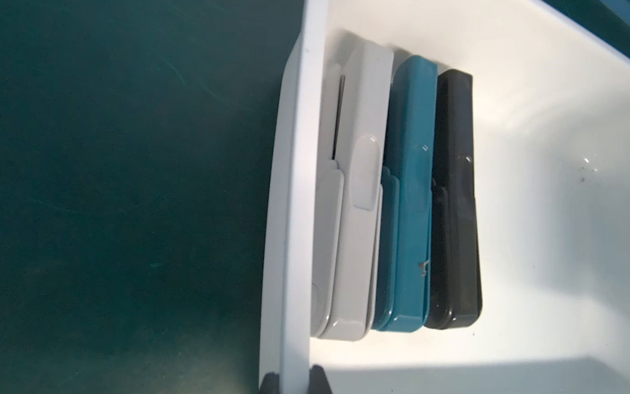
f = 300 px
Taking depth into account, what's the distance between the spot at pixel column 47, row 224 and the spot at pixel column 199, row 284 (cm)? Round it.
7
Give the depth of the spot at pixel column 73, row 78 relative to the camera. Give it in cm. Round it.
13
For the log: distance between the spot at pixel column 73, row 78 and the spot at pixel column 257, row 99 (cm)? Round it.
9
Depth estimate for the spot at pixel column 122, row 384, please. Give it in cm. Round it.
13
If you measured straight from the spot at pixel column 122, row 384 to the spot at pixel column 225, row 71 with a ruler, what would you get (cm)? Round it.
15
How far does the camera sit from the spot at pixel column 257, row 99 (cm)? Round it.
17
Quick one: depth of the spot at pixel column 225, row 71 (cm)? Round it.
16
